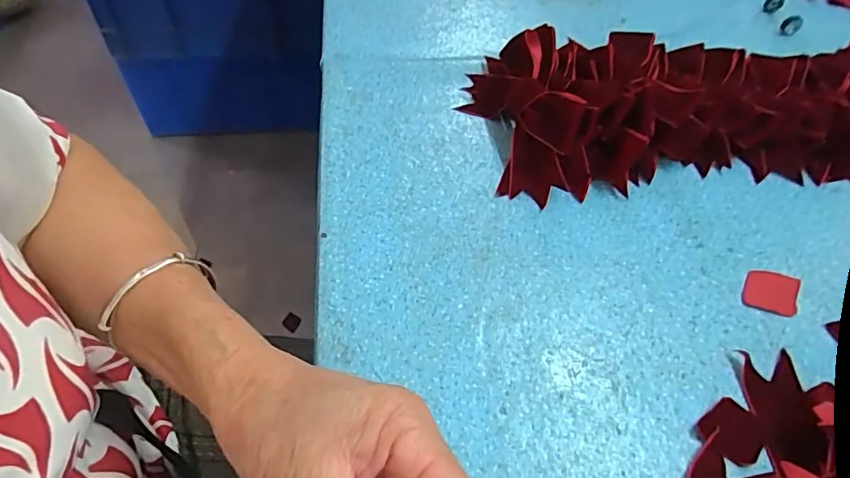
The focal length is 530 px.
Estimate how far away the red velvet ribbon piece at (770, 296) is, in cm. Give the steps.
Endpoints: (743, 284), (797, 299)
Real size: about 3.9 cm
Apparent size = sqrt((797 - 743)^2 + (299 - 284)^2) = 56 px
Depth = focal length * real size / apparent size = 530 * 3.9 / 56 = 36.9 cm
